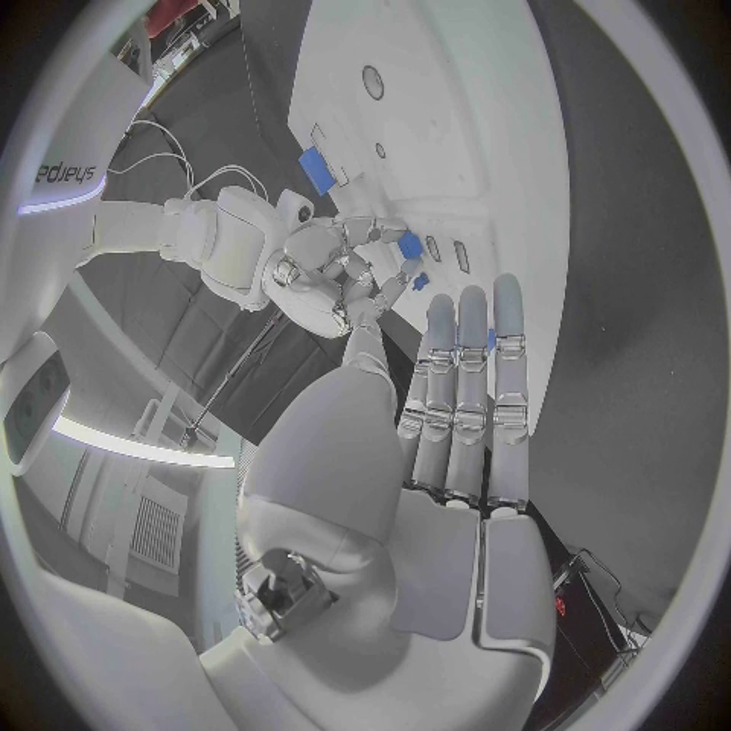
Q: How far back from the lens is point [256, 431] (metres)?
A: 1.36
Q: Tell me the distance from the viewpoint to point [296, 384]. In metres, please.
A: 1.34
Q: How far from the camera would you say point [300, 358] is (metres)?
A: 1.28
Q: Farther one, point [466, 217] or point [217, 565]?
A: point [217, 565]
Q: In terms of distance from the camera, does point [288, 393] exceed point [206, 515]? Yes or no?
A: No.
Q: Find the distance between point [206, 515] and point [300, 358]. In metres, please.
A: 1.98
